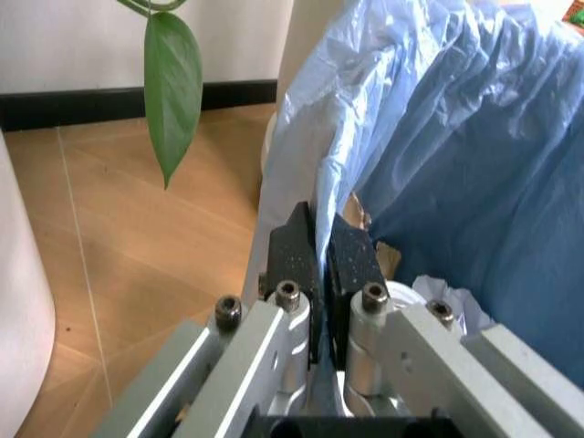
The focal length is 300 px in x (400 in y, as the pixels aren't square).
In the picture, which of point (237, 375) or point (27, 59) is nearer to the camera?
point (237, 375)

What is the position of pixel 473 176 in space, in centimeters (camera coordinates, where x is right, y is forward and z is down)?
(13.1, 21.1, -2.3)

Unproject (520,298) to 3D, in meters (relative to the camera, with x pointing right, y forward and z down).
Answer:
(0.167, 0.213, 0.043)

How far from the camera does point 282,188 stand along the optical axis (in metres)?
0.15

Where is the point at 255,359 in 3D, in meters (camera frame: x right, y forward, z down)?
(-0.008, 0.069, 0.024)

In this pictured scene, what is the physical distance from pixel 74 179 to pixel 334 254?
0.61 metres

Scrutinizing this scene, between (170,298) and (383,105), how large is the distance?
45.2 cm

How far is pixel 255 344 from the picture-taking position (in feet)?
0.24

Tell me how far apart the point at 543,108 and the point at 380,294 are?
0.548 feet

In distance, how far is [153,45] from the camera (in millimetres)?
191

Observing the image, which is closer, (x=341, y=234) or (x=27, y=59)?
(x=341, y=234)

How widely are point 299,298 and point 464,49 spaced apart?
14.1 centimetres

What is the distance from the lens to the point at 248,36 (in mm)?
777

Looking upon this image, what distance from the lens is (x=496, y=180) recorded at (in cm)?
20.7

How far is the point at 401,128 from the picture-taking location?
0.19 metres

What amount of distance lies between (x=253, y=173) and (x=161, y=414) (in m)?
0.67

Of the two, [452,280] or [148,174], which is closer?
[452,280]

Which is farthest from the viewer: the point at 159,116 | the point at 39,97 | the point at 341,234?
the point at 39,97

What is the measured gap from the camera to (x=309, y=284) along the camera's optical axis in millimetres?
95

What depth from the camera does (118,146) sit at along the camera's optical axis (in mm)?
623

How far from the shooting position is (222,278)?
1.791ft

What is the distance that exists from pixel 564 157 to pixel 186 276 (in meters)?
0.50

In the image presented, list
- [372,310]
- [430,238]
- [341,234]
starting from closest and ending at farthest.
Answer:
[372,310] < [341,234] < [430,238]
